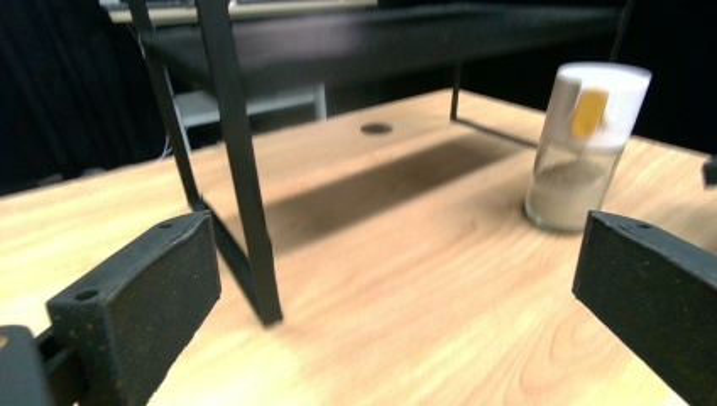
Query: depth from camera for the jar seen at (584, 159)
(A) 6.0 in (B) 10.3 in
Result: B
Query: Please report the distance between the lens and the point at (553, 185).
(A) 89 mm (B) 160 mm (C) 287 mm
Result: C
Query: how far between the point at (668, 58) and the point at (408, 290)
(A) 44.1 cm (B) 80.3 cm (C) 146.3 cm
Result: B
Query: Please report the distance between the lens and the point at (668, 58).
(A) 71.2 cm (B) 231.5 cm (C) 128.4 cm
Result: A
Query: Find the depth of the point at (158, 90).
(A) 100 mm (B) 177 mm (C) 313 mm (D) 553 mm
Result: C
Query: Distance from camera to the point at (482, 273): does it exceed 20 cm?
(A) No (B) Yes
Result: B
